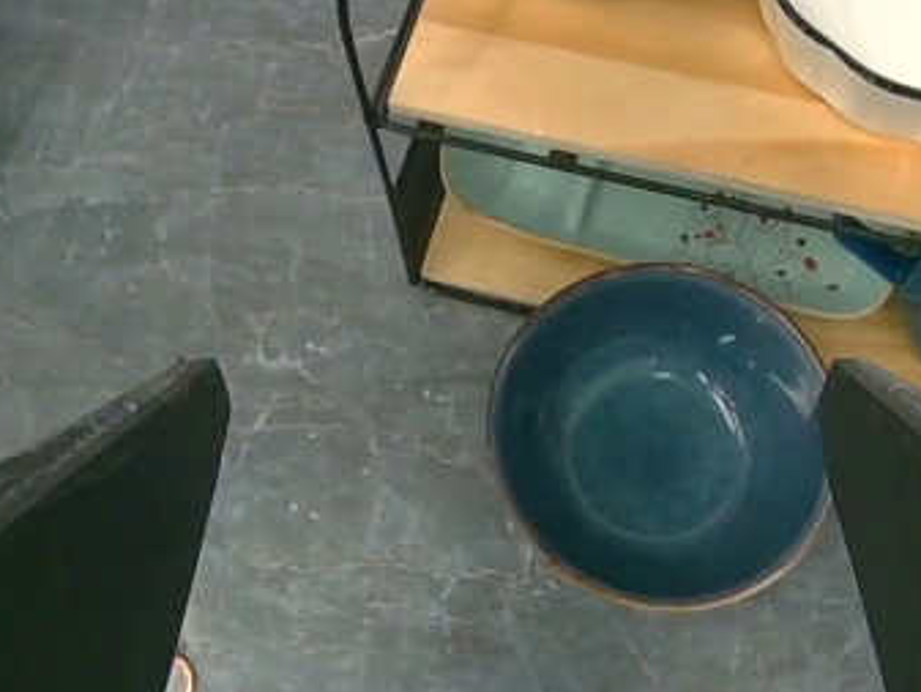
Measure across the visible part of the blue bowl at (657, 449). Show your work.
Physical size ≈ 13.5 cm
Edge pixels: (649, 265), (665, 604)
Size in the image = sqrt((665 - 649)^2 + (604 - 265)^2) = 339 px
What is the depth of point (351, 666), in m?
0.453
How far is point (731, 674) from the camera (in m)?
0.449
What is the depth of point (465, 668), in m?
0.452
